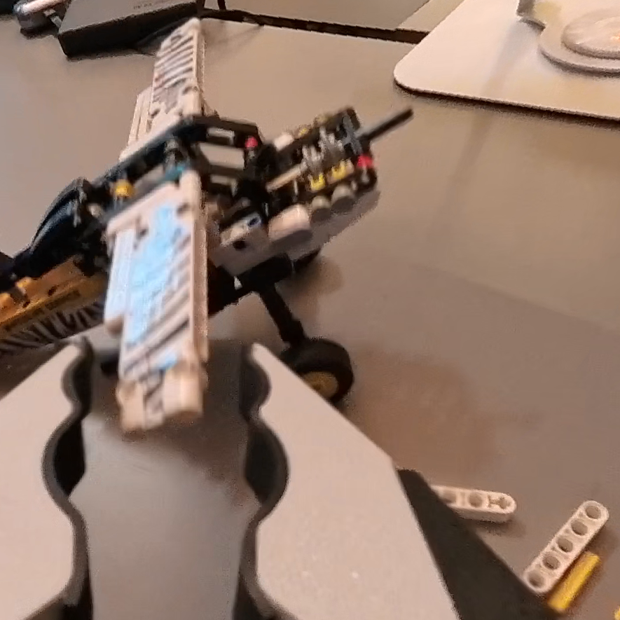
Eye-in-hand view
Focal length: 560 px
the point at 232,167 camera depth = 198mm.
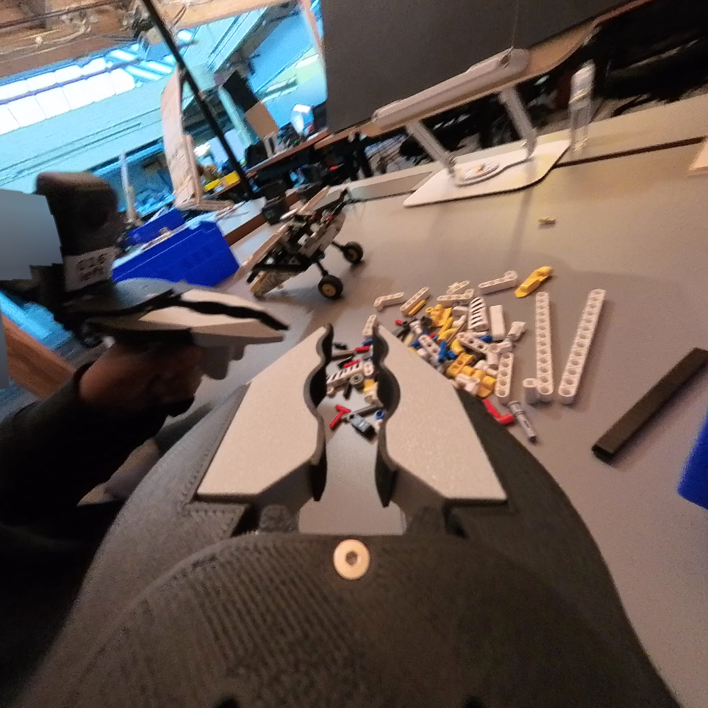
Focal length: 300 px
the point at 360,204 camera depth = 677mm.
